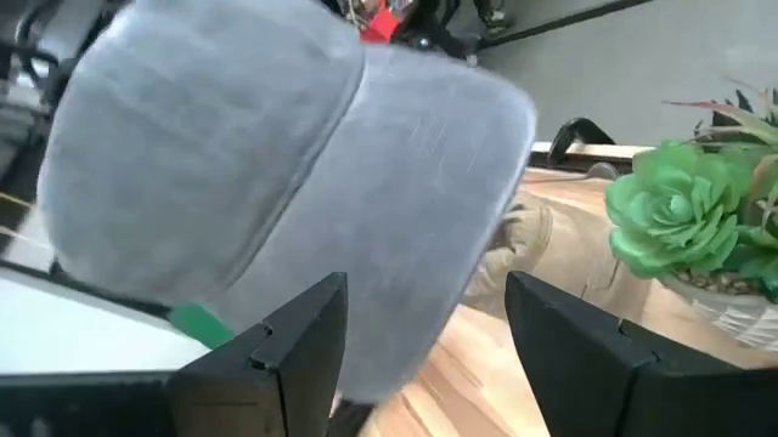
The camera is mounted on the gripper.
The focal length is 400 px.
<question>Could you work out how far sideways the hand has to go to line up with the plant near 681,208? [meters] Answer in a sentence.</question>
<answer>Taken left-right from the claw, the plant near 681,208 is located 0.167 m to the right.</answer>
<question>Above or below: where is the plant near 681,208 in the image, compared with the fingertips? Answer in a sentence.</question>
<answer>The plant near 681,208 appears above the fingertips in the image.</answer>
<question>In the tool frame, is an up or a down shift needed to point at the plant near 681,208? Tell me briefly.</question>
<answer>Go down.</answer>
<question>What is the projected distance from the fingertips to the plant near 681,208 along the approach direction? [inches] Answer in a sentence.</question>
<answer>Moving straight along its axis, the tool tip reaches the level of the plant near 681,208 after 5.3 in.</answer>
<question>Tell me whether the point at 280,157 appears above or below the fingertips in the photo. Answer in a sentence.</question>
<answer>The point at 280,157 appears above the fingertips in the photo.</answer>
